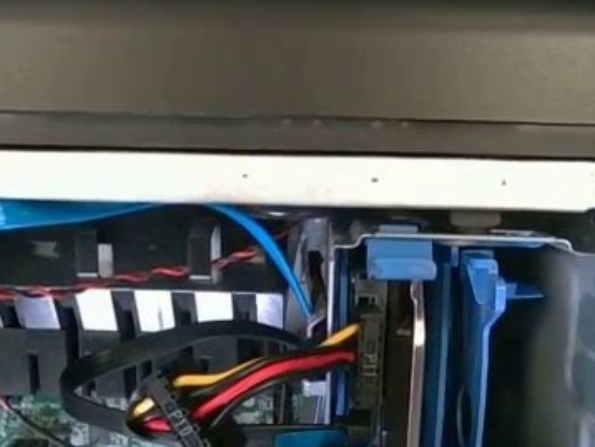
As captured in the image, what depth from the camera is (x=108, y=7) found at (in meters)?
0.144

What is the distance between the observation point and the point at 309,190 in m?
0.145

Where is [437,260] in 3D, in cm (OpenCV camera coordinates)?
(4.2, 1.1, 19.7)

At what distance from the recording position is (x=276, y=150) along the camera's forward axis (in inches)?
5.77

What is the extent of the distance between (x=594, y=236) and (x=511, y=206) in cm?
3.0

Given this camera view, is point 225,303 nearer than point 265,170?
No

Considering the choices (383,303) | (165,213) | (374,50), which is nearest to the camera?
(374,50)

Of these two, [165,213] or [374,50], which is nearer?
[374,50]

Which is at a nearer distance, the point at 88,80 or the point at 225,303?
the point at 88,80

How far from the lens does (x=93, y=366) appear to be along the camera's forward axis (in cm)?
21.0

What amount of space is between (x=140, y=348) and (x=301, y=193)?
98 mm

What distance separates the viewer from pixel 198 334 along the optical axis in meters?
0.215

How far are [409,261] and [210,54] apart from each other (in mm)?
65

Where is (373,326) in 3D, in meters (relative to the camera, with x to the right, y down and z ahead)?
(0.019, 0.025, 0.159)

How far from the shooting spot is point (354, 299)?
0.169 meters

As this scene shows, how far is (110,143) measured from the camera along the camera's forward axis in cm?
14.6

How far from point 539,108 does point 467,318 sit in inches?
3.19

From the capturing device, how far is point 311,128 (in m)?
0.144

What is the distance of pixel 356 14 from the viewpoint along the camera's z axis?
0.467ft

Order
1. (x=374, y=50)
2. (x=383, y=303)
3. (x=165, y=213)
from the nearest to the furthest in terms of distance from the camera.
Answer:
(x=374, y=50), (x=383, y=303), (x=165, y=213)

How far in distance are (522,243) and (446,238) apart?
24mm

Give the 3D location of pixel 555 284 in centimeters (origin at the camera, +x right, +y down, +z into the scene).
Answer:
(7.8, 1.9, 19.6)

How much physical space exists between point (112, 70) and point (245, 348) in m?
0.118
